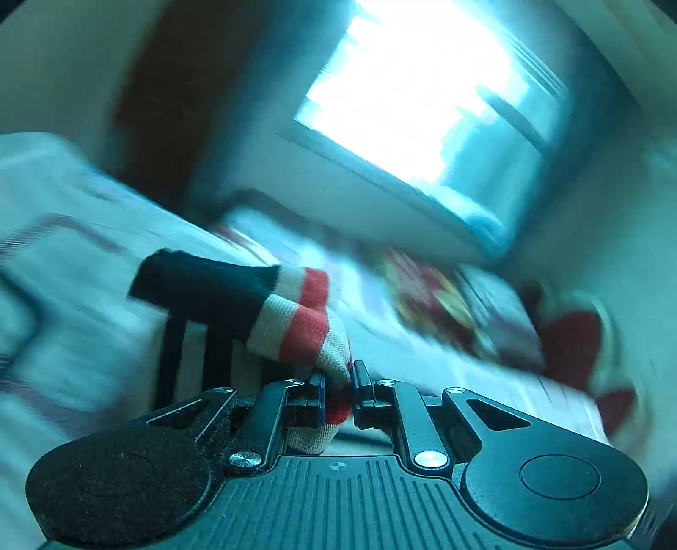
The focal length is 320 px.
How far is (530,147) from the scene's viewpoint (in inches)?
74.49

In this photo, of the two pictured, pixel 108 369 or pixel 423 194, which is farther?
pixel 423 194

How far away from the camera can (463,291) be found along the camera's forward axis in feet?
6.040

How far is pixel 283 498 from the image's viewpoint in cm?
5.0

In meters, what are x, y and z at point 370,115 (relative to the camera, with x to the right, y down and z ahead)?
(0.199, -1.169, 1.824)

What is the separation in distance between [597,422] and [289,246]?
4.468ft

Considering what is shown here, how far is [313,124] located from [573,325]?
6.834ft

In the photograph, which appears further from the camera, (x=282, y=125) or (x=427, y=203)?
(x=427, y=203)

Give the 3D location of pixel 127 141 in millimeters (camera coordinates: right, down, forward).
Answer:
(-1417, -1012, 1564)

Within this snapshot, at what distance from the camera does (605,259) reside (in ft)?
5.051

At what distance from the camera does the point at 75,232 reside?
0.904ft

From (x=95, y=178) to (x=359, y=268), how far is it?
132.7 centimetres

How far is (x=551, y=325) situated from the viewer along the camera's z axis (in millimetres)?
1742

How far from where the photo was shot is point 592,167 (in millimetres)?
1731

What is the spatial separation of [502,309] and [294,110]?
1.646 metres

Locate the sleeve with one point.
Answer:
(296, 326)

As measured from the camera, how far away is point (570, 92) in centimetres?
150.9

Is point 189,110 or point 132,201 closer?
point 132,201
